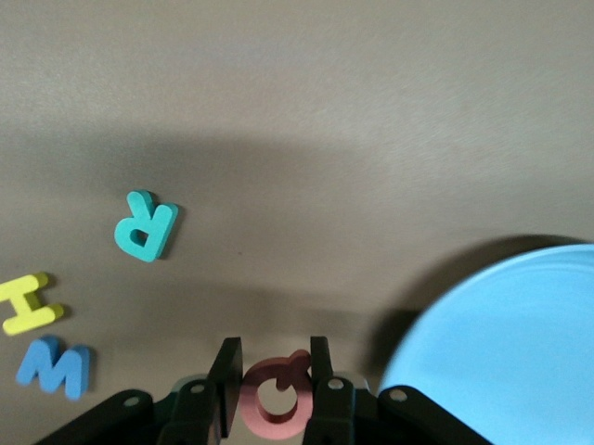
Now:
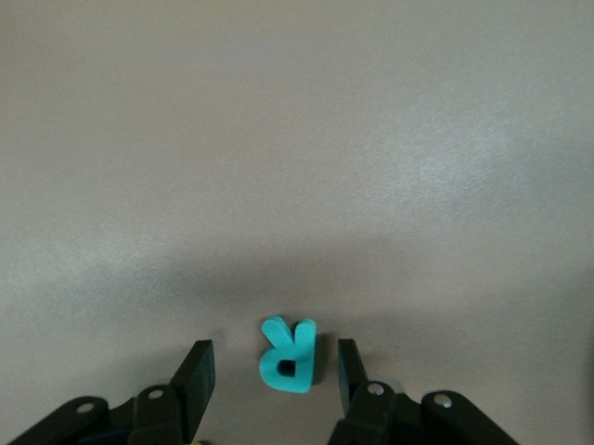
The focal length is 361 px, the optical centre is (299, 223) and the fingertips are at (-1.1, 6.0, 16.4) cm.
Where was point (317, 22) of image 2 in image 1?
out of view
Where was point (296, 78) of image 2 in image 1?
out of view
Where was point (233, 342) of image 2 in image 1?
[100, 200]
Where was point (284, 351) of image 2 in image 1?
[141, 223]
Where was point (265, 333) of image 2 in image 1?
[129, 202]
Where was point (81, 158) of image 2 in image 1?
out of view
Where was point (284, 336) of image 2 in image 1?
[145, 210]
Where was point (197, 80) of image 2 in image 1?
out of view
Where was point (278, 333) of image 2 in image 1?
[140, 206]
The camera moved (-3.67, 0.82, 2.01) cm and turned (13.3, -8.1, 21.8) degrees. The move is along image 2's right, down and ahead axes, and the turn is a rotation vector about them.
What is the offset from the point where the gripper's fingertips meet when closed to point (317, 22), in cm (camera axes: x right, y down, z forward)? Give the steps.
Same point in image 1: out of view, so can't triangulate
Depth ≈ 18.0 cm
Right of the camera ≈ 1.0 cm
Down from the camera ≈ -10.2 cm
From the fingertips = (right, down, depth) − fingertips = (1.0, -10.2, 18.0) − (-1.1, 6.0, 16.4) = (2.1, -16.2, 1.6) cm
Between the fingers? no
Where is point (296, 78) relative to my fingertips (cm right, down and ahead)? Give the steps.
Same point in image 1: out of view, so can't triangulate
Depth ≈ 18.1 cm
Right of the camera = (x − centre x) × depth ÷ focal length = (296 − 299) × 18.1 ÷ 361 = -0.2 cm
Down from the camera = (y − centre y) × depth ÷ focal length = (78 − 223) × 18.1 ÷ 361 = -7.3 cm
From the fingertips = (right, down, depth) − fingertips = (-0.2, -7.3, 18.1) − (-1.1, 6.0, 16.4) = (0.9, -13.3, 1.7) cm
Between the fingers? no
